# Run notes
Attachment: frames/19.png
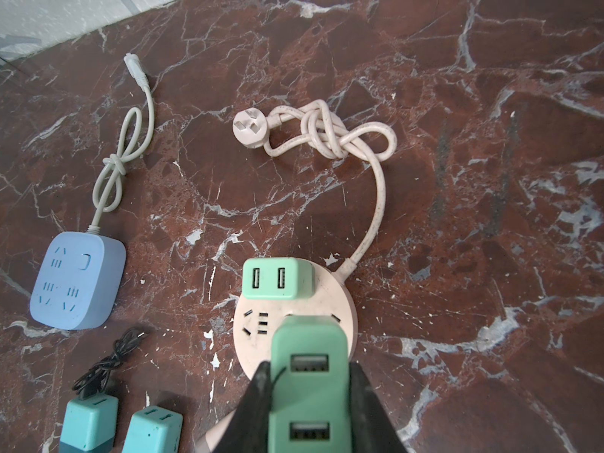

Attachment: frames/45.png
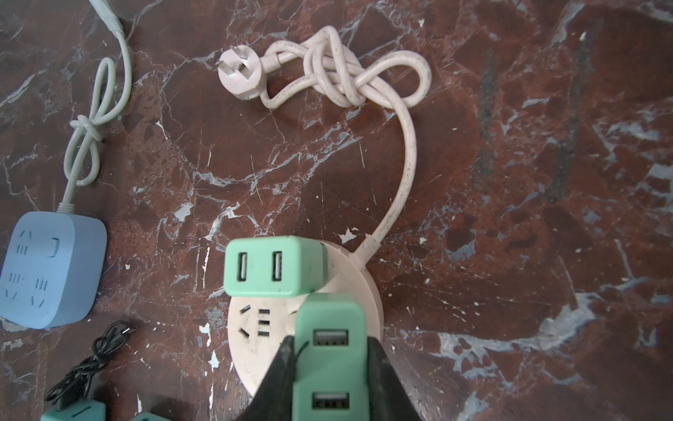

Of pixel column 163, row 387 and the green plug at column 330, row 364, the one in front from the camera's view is the green plug at column 330, row 364.
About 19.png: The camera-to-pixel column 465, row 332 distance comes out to 18.9 centimeters.
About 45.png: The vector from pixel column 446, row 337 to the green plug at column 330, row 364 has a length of 10.3 centimeters.
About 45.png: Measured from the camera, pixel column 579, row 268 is 13.5 centimeters away.
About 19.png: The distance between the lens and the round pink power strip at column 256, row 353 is 20.4 centimeters.
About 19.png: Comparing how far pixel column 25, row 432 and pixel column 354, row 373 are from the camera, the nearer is pixel column 354, row 373.
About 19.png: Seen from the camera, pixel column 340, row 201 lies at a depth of 24.5 centimeters.
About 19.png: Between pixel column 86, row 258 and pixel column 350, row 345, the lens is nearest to pixel column 350, row 345.
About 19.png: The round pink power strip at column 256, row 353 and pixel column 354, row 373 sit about 14.0 centimeters from each other.
